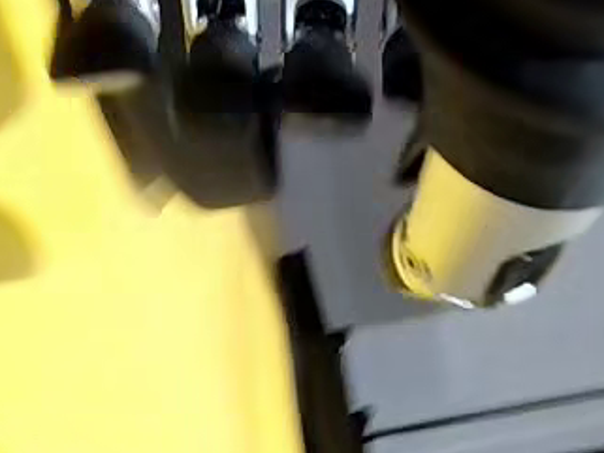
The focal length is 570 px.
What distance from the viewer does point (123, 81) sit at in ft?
0.393

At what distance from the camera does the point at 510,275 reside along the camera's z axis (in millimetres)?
90

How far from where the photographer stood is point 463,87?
0.198 ft

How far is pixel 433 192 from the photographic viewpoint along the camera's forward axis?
8.1cm

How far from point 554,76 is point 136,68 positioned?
0.091 m

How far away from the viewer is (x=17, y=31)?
12.2 cm

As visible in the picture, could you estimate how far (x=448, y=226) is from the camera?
8.5cm

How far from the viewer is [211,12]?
0.528 feet

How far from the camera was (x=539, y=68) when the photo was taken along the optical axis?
2.14 inches

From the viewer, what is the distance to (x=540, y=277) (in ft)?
0.297

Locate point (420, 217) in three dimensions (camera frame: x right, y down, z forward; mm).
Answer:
(19, -2, 89)

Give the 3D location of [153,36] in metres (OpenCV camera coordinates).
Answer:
(-0.034, -0.044, 0.127)

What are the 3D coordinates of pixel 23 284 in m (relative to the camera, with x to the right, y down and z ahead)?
(-0.057, 0.011, 0.118)
